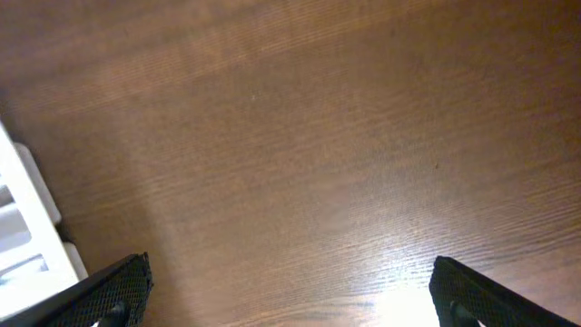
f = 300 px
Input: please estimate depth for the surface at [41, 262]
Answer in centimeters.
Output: 28.4
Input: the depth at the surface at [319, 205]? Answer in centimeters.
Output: 29.5
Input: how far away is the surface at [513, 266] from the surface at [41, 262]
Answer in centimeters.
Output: 47.9
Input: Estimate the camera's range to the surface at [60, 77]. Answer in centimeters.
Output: 27.5
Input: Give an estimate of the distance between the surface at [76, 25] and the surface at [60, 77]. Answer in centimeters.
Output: 5.1
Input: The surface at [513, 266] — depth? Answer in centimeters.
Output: 30.7
